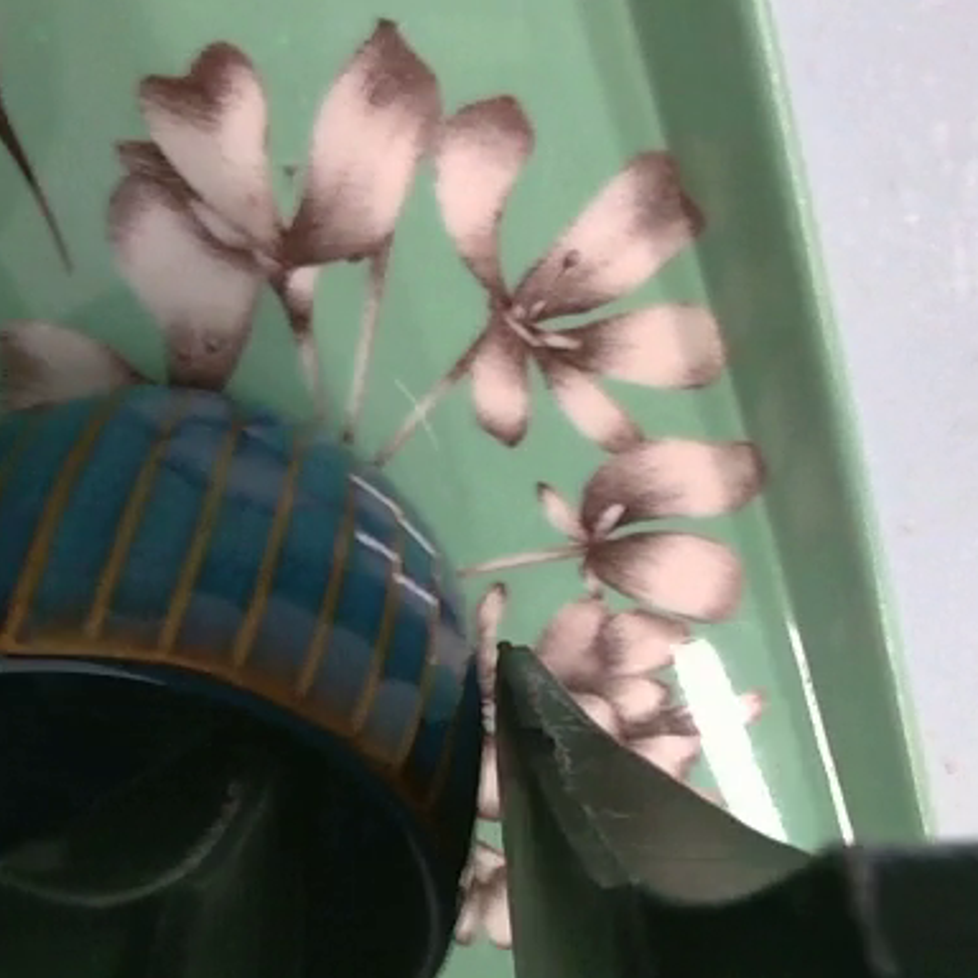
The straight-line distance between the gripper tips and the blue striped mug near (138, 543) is 6.0 centimetres.
